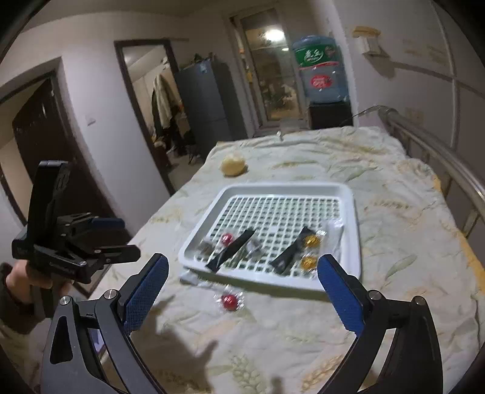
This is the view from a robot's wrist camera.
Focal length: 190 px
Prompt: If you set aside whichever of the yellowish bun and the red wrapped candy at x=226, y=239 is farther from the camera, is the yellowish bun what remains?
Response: no

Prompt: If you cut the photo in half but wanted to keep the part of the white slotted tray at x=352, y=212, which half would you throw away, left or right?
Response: left

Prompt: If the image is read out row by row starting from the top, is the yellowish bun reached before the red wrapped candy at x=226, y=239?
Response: yes

